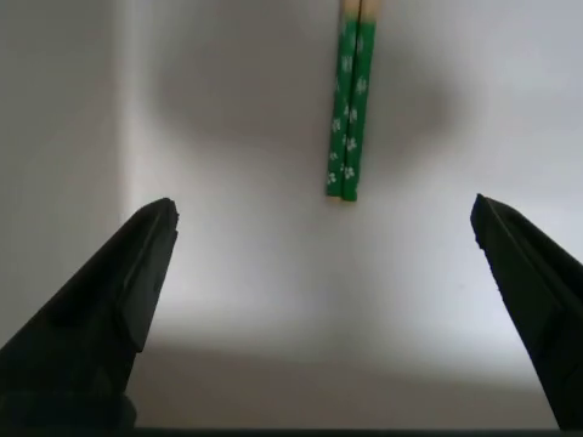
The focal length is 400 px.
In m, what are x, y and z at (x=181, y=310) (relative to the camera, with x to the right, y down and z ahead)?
(-0.059, 0.050, 0.215)

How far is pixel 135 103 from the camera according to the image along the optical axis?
0.182m

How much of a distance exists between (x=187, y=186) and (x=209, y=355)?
96 millimetres

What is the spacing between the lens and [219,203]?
196 mm

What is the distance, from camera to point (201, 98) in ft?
0.592

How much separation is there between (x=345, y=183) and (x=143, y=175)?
0.097 meters

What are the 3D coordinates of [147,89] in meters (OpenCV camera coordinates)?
(-0.065, -0.059, 0.180)

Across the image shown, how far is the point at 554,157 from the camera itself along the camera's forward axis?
6.84 inches

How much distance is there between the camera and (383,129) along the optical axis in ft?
0.580

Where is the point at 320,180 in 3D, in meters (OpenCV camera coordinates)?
(0.014, -0.018, 0.187)

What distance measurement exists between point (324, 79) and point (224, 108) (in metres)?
0.047

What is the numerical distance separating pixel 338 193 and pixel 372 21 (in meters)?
0.074

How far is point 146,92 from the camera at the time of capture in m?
0.180

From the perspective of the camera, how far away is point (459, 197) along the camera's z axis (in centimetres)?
18.3

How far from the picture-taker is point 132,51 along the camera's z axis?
175mm

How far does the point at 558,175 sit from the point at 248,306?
162mm

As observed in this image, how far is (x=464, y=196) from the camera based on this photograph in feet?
0.600
